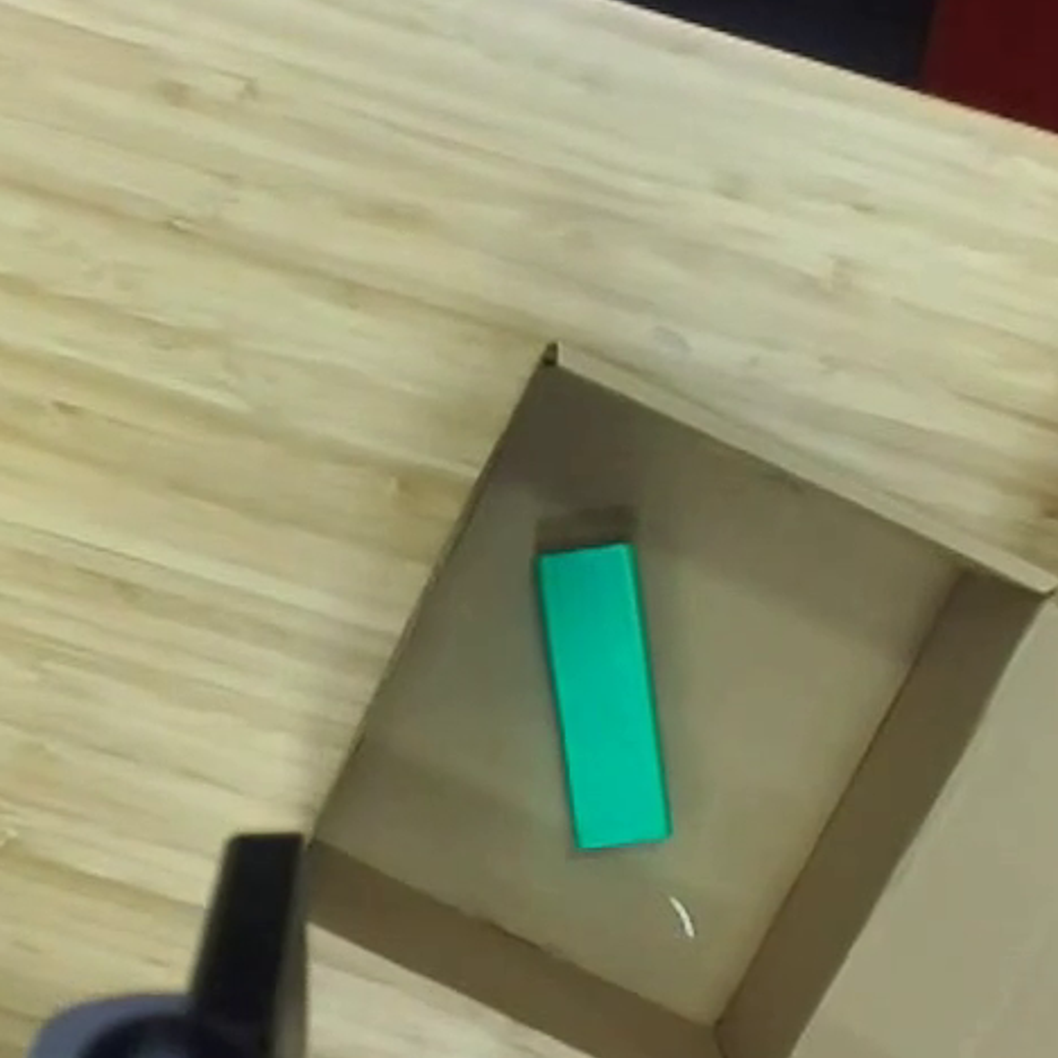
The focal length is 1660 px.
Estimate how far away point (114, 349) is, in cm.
49.3
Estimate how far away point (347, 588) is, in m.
0.50
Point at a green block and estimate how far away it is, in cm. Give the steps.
Pixel: (593, 613)
Endpoints: (582, 547), (625, 844)
Size in the image = sqrt((625 - 582)^2 + (844 - 547)^2) = 300 px
Real size: about 9.0 cm
Depth = focal length * real size / size in the image = 1660 * 9.0 / 300 = 49.8 cm
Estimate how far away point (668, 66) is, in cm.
47.5
